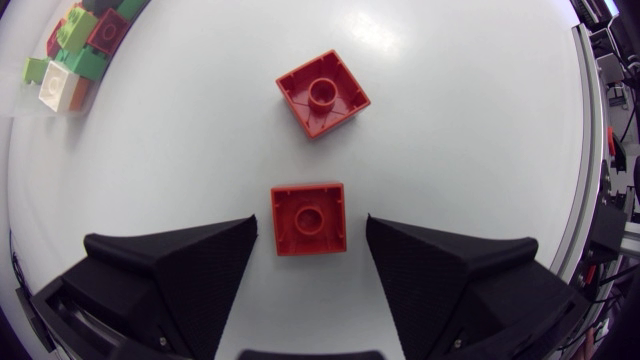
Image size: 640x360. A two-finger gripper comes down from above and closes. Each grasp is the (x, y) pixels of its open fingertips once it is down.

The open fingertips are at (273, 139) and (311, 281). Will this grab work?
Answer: Yes

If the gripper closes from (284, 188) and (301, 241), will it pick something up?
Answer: No

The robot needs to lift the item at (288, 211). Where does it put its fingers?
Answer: [[257, 215], [362, 209]]

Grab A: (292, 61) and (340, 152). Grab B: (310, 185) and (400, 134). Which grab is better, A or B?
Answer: A

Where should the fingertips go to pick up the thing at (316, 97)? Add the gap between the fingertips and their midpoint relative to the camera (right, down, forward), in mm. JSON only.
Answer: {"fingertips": [[275, 128], [364, 77]], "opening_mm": 55, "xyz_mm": [6, -32, 113]}

